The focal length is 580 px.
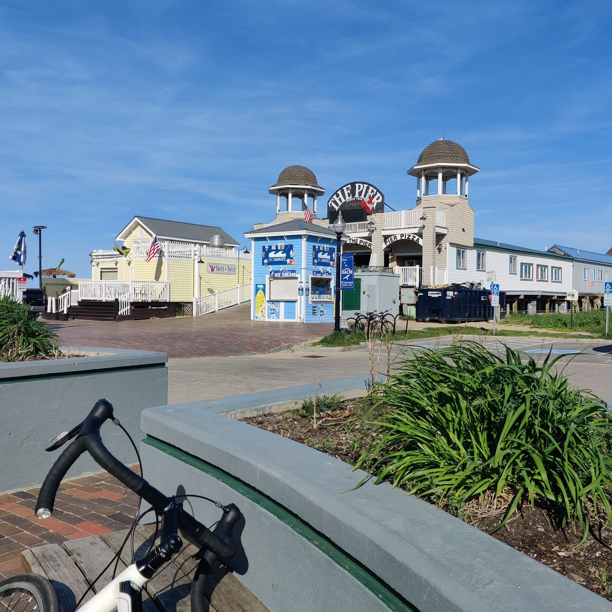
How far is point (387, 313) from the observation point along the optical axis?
854 inches

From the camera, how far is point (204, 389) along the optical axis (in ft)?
29.9

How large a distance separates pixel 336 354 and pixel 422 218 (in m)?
19.2

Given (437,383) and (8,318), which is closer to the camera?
(437,383)

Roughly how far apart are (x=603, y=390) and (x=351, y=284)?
41.3 ft

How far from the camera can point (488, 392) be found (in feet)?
8.87

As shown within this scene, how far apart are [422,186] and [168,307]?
17.0 meters

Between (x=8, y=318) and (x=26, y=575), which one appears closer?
(x=26, y=575)

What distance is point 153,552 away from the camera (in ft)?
5.85

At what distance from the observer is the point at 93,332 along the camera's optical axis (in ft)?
70.2

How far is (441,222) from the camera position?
1336 inches

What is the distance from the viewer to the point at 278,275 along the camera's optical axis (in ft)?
95.0

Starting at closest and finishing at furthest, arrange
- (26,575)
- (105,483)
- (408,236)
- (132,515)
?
1. (26,575)
2. (132,515)
3. (105,483)
4. (408,236)

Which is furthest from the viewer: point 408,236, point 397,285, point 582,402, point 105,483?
point 408,236

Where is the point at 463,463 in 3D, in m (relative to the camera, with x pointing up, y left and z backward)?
(-0.68, -0.68, -2.51)

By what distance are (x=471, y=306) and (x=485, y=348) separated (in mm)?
28767

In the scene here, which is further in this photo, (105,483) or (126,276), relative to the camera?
(126,276)

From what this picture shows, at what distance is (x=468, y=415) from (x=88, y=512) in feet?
9.62

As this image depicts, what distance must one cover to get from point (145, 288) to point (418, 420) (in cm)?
3077

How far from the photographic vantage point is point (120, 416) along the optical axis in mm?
5215

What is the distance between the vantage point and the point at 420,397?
2924mm

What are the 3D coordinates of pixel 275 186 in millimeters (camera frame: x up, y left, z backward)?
(8057, 2048, -39156)

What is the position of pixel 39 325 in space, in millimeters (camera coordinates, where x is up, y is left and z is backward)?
(-208, 2805, -6105)
